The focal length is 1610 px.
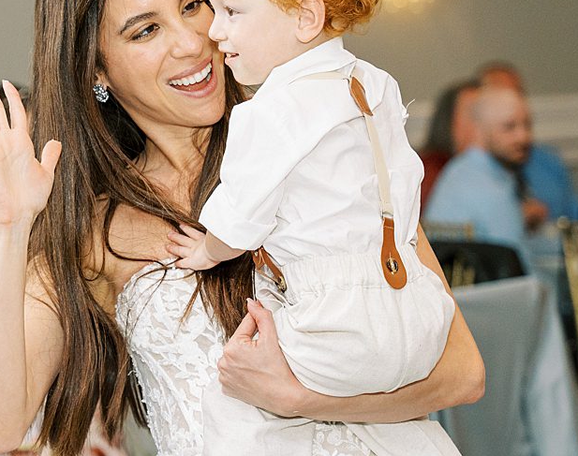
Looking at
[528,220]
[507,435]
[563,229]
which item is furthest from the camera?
[528,220]

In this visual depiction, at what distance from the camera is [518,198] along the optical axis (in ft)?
20.4

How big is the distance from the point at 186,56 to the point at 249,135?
0.22 metres

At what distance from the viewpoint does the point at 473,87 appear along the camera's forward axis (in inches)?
255

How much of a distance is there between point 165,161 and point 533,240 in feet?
14.5

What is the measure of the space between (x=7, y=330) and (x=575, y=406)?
248 cm

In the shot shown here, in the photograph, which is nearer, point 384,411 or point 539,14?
point 384,411

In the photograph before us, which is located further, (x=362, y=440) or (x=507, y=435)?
(x=507, y=435)

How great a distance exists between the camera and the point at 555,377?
3979 millimetres

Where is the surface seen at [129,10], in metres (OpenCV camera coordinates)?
(-0.19, -0.26, 1.94)

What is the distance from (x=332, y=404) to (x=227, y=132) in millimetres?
441

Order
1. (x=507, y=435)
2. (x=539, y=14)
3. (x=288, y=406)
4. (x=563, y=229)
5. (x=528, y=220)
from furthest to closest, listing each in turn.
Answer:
1. (x=539, y=14)
2. (x=528, y=220)
3. (x=563, y=229)
4. (x=507, y=435)
5. (x=288, y=406)

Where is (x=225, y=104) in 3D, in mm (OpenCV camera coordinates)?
(-80, -156, 2018)

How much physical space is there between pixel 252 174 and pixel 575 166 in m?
6.58

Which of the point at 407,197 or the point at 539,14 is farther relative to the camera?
the point at 539,14

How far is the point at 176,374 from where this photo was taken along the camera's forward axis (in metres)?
1.83

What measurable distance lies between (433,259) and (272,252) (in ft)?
0.77

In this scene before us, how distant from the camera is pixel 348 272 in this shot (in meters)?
1.75

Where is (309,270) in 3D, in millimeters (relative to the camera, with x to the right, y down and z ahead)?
(23, 46, 1764)

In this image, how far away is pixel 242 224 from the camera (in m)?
1.73

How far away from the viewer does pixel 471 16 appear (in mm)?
7670

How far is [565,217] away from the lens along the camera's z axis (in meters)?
6.88

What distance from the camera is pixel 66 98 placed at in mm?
1926
